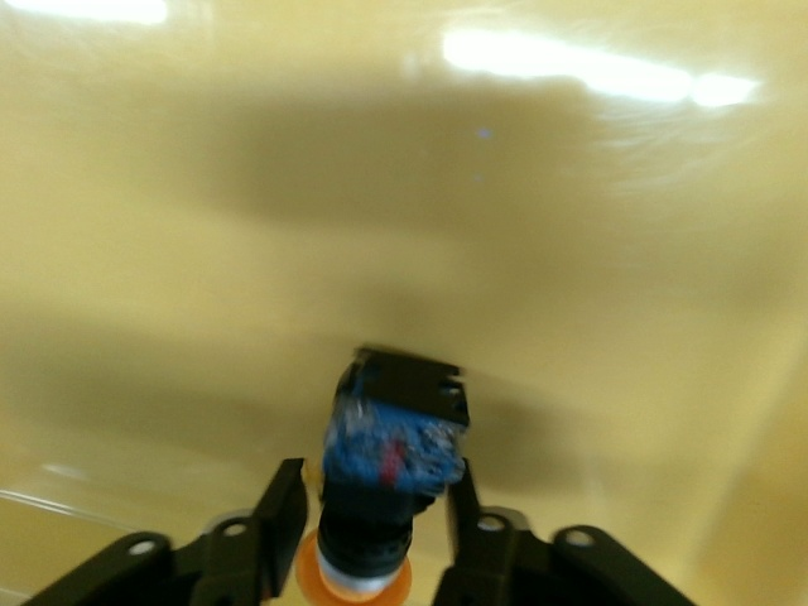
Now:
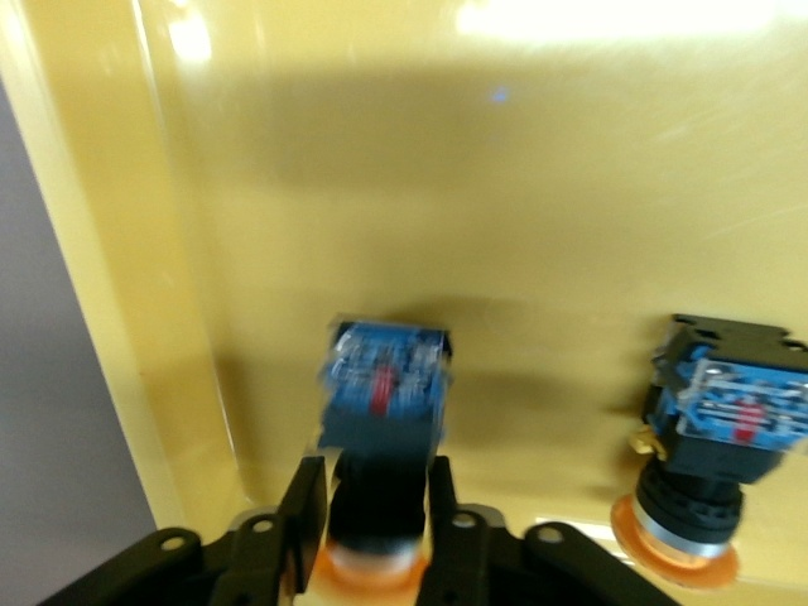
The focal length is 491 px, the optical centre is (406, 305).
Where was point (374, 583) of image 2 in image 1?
moved
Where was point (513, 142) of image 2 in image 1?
[193, 137]
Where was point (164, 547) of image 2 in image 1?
on the gripper
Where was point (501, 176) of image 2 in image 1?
[185, 170]
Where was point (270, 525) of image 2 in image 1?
on the gripper
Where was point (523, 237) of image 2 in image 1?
[209, 235]
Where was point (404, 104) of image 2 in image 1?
[90, 81]
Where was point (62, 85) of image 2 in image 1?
out of view
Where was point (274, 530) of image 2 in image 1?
on the gripper
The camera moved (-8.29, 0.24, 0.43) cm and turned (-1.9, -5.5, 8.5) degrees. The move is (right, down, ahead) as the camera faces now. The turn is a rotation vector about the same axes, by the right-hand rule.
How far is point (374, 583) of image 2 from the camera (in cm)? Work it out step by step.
Same point in image 1: it moved, so can't triangulate
Depth: about 14.1 cm
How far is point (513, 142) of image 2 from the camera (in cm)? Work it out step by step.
Same point in image 1: (193, 137)
Lens distortion: small
Corrected for the turn = (193, 137) rotated by (1.9, 5.5, -8.5) degrees = (222, 155)
Shift in x = 222 - 513 = -291 px
Pixels from centre = 222 - 406 = -184 px
Depth = (focal length * move right - pixels from centre * move ahead) / shift = (491 * (-8.29) - (-184) * 0.43) / (-291) = (-4070.39 - (-79.12)) / (-291) = -3991.27 / (-291) = 13.7 cm
